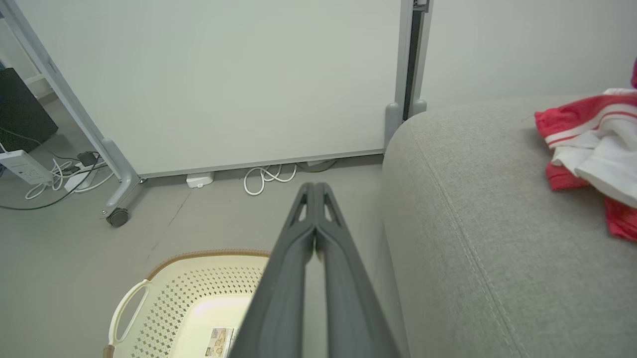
the spot at [51, 300] distance from lens (inches)	24.4
estimated depth of the spot at [508, 295] (inches)	7.5
the spot at [517, 320] distance from viewpoint (inches)	7.0
spatial distance the spot at [517, 320] to the spot at [336, 92] (inches)	25.4
the spot at [363, 230] z-depth (inches)	26.7
the spot at [433, 152] z distance from camera (inches)	13.8
